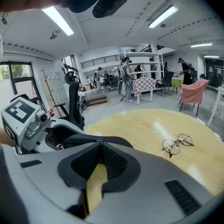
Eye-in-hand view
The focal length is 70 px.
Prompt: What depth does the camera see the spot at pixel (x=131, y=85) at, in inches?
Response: About 81.9 inches

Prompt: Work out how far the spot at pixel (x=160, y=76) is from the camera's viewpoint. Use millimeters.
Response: About 3037 millimeters

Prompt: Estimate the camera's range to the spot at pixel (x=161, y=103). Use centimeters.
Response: About 192.8 centimeters

